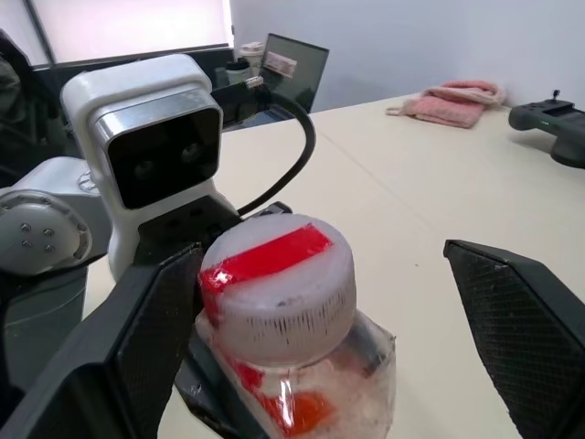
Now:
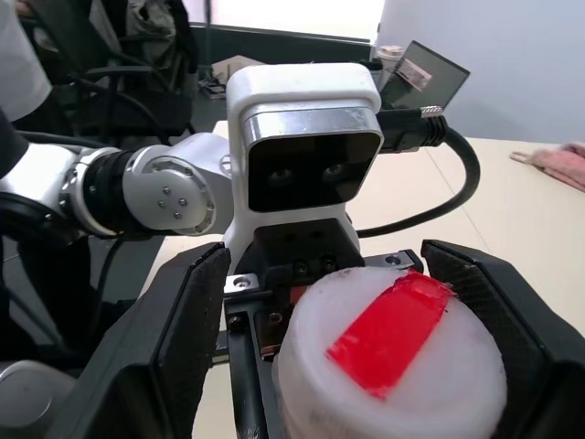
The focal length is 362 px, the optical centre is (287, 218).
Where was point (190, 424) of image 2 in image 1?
on the gripper
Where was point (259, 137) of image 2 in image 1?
moved
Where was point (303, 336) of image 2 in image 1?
moved
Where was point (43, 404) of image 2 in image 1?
out of view
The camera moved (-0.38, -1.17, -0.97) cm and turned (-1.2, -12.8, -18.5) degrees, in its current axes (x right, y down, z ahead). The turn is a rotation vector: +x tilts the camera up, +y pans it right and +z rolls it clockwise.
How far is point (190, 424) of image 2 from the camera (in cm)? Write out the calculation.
In image 1: it moves with the camera, so can't triangulate
Depth by eye ≈ 7.0 cm
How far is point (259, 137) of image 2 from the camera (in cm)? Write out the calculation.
In image 1: it moved, so can't triangulate
Depth by eye ≈ 9.8 cm
